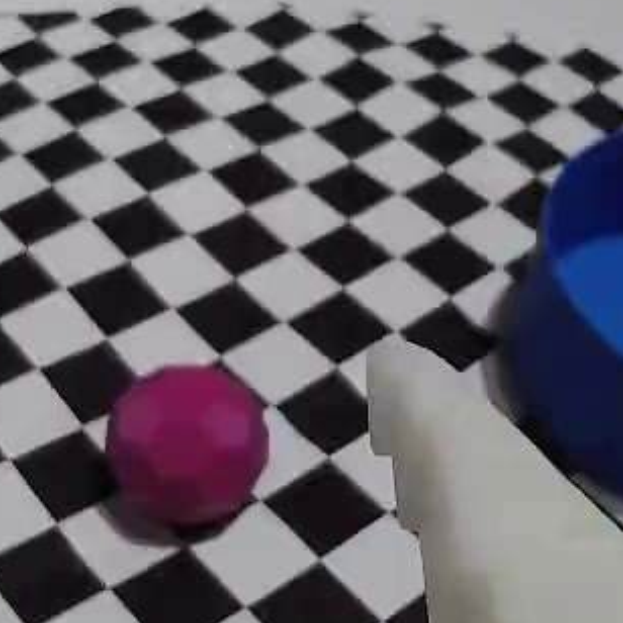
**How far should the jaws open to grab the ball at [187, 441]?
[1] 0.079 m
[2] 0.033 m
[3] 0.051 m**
[2] 0.033 m

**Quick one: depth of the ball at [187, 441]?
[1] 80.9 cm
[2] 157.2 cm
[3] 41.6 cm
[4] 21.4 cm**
[4] 21.4 cm

